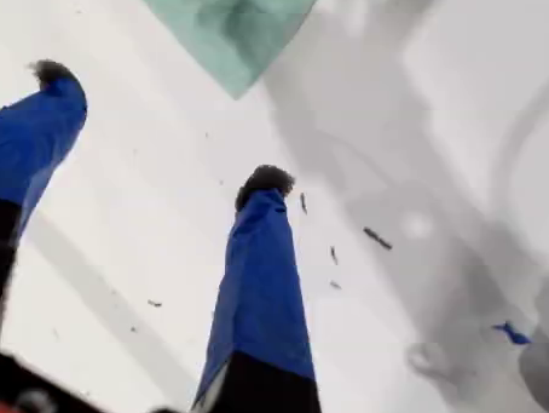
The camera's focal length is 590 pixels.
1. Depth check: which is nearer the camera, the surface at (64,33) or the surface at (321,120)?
Should be the surface at (321,120).
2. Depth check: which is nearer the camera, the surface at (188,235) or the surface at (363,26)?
Should be the surface at (363,26).
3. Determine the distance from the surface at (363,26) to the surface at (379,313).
Estimated: 0.130 metres.
